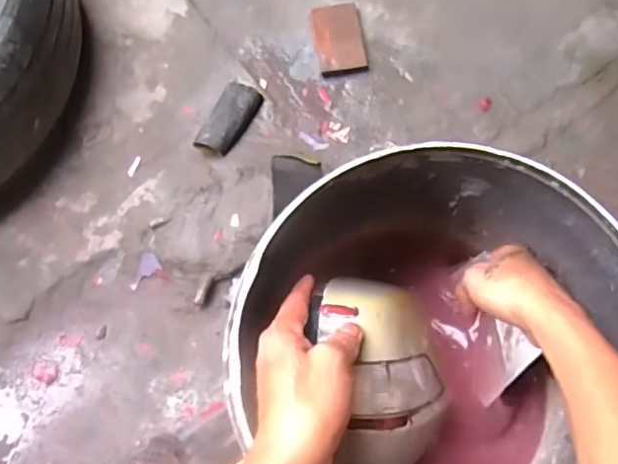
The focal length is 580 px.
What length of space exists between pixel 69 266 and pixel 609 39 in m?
0.882

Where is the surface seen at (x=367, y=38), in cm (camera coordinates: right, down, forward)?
(9.0, -29.9, 89.4)

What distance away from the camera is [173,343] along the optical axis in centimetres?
75.9

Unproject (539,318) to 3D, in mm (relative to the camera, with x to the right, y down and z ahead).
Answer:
(170, 64, 427)

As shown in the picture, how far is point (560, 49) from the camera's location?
2.913 feet

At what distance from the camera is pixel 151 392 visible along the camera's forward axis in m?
0.743

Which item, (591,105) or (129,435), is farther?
(591,105)

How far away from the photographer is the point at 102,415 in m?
0.738

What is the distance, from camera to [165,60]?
88.8 cm

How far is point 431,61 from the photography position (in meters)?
0.884

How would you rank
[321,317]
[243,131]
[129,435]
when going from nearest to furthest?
[321,317]
[129,435]
[243,131]

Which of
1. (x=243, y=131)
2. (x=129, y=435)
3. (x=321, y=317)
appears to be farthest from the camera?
(x=243, y=131)

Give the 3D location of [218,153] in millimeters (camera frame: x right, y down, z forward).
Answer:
(-128, -111, 817)

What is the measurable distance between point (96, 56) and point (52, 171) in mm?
195

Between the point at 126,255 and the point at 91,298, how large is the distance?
0.247 ft

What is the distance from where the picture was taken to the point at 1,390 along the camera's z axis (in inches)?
29.27

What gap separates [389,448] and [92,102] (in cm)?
68.8

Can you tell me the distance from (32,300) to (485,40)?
0.756 m

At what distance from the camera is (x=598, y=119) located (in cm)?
88.2

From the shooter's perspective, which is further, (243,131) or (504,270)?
(243,131)

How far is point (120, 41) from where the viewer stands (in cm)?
89.7

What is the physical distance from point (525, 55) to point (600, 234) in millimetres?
526

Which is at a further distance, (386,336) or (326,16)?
(326,16)
